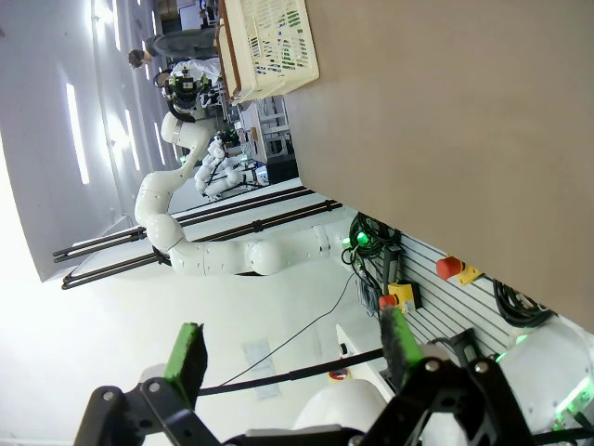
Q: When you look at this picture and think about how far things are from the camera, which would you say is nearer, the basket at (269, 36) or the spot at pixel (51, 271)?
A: the basket at (269, 36)
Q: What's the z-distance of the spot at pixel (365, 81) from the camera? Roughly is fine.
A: 0.6 m
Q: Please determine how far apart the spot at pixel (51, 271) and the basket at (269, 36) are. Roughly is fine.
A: 2.1 m
